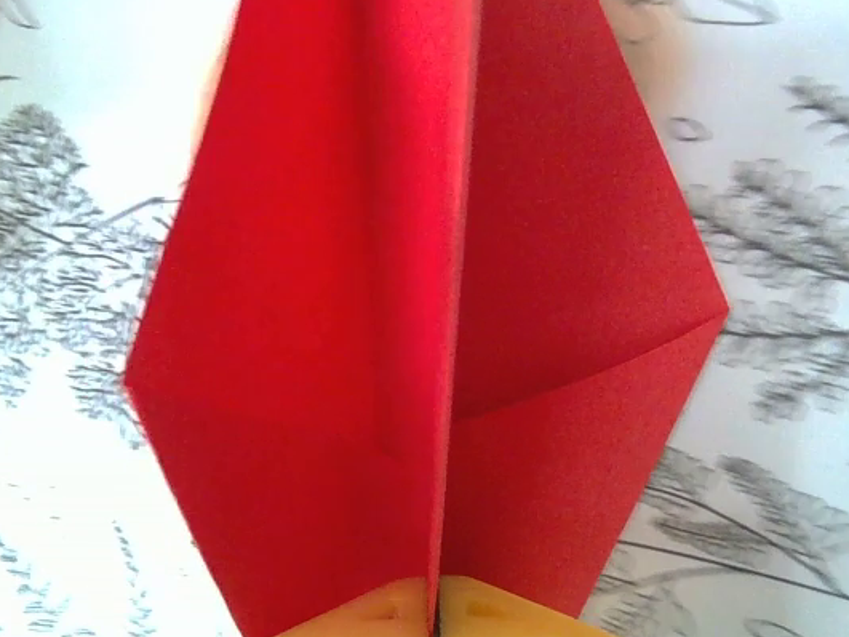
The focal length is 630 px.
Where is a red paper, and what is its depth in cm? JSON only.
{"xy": [290, 370], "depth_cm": 8.7}
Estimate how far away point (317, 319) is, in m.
0.09
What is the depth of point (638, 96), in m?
0.08
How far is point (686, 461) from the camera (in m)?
0.09
